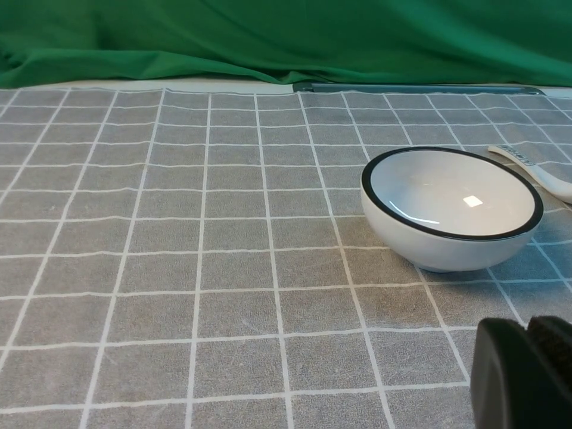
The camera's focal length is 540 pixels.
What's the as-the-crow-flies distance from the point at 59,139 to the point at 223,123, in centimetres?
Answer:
14.2
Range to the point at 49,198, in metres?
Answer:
0.400
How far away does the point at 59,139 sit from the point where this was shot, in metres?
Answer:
0.469
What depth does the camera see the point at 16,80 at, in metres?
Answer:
0.549
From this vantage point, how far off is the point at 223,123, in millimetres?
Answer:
511
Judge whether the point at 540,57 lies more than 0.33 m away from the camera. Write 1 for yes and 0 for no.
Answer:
1
